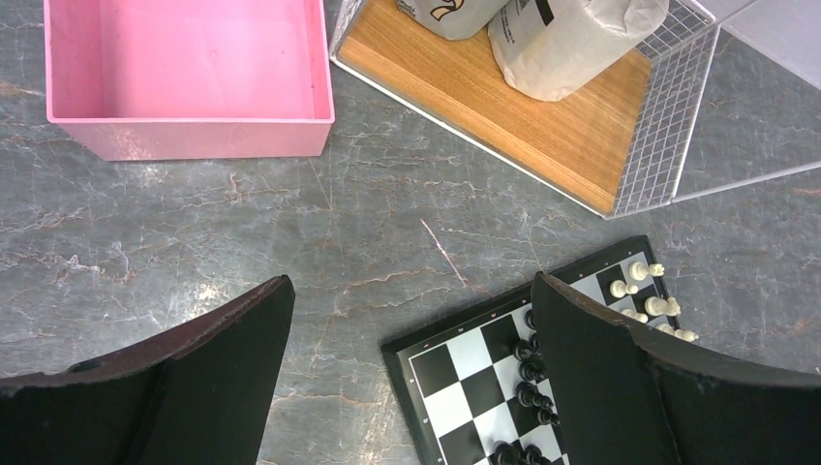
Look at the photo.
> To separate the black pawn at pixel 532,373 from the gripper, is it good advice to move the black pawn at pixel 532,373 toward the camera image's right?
yes
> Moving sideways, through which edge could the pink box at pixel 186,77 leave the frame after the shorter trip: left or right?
left
